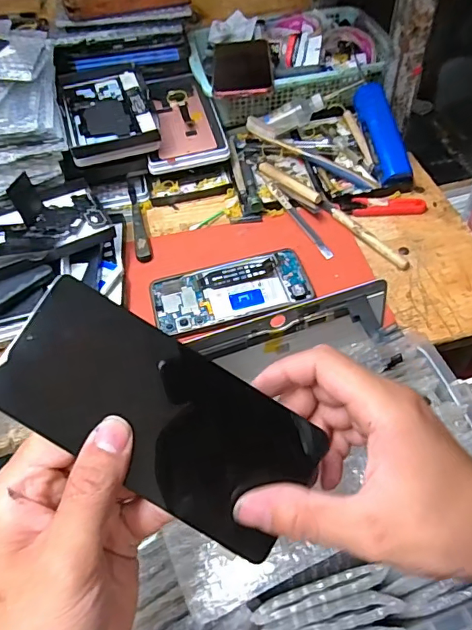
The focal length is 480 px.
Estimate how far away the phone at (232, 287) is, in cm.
49.2
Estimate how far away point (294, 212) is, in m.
0.552
